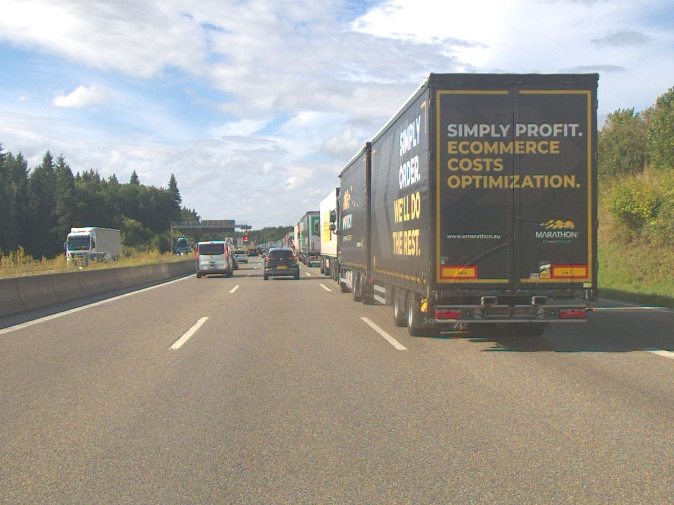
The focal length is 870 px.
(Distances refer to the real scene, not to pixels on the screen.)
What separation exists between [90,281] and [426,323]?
18.4m

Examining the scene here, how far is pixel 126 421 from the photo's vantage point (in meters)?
7.73

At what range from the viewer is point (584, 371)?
36.1 ft

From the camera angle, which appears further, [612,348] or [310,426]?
[612,348]

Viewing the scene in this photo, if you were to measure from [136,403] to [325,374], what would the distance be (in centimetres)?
298

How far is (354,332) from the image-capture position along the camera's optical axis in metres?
16.0

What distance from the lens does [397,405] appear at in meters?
8.73

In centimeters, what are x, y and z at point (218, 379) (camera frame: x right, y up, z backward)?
(-139, -142, -1016)

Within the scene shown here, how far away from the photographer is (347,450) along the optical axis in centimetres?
664

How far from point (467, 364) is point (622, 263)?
86.9 ft

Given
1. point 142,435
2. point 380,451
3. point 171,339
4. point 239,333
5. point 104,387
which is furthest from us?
point 239,333

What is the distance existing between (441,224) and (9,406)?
21.9 ft

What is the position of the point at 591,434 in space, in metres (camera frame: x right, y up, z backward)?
(2.12, -1.45, -7.35)

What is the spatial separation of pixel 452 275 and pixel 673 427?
551 centimetres

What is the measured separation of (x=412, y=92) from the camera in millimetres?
12974

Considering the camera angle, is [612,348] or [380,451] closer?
[380,451]

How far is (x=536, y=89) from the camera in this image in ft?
43.2

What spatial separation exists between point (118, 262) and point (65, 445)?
36911mm

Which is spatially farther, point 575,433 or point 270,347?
point 270,347

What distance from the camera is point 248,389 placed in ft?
31.0

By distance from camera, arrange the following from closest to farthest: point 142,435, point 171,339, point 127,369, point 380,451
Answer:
point 380,451
point 142,435
point 127,369
point 171,339

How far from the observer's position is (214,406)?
8.55 meters

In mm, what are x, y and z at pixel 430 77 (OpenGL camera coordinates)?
(1390, 2507, -13049)
